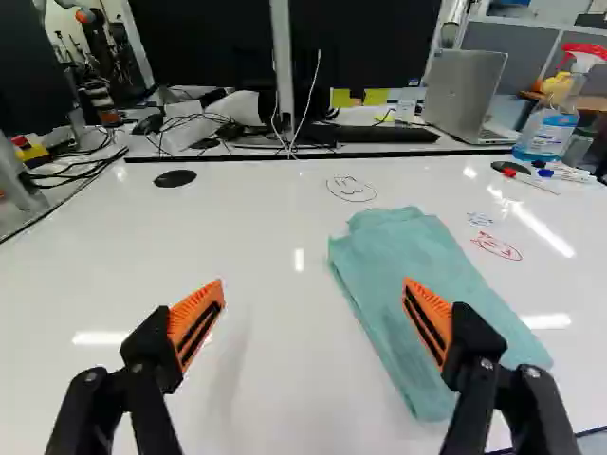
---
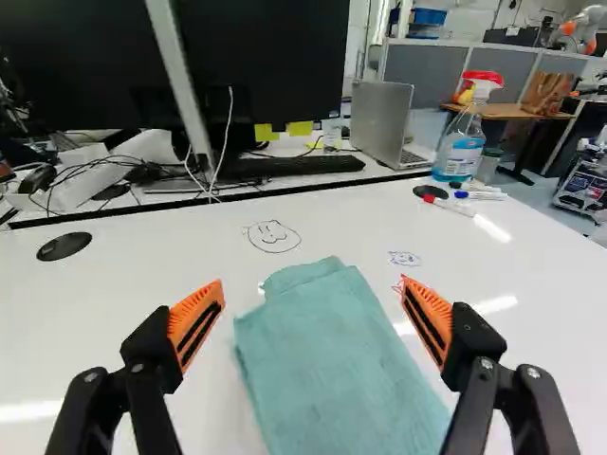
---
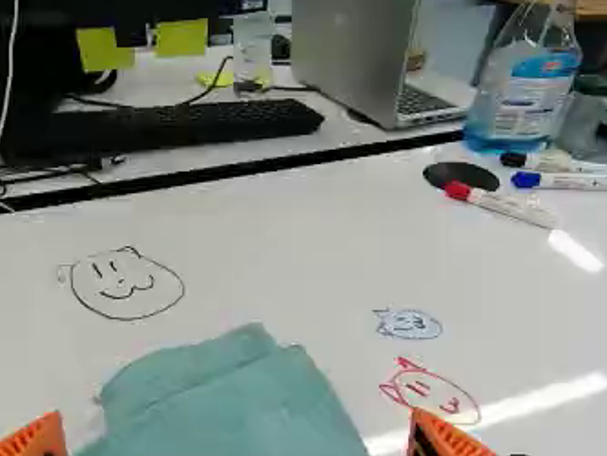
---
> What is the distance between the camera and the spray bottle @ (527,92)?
Roughly 0.644 m.
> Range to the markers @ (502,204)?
Roughly 0.539 m.
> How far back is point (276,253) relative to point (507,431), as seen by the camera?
Roughly 0.155 m.
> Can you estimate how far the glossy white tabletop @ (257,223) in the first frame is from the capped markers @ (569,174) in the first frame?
Roughly 0.736 m.
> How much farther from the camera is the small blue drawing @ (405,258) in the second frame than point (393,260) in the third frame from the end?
0.099 m.
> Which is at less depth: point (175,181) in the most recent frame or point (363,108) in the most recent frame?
Point (175,181) in the most recent frame.
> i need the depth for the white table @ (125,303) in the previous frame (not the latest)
Roughly 0.313 m.
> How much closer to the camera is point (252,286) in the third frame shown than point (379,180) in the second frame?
0.291 m.
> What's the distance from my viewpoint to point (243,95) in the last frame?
Roughly 0.806 m.
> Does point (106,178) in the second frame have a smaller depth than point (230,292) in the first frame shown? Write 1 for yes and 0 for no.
0
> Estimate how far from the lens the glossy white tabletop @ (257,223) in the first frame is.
Roughly 0.385 m.
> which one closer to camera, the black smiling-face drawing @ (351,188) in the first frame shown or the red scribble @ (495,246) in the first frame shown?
The red scribble.
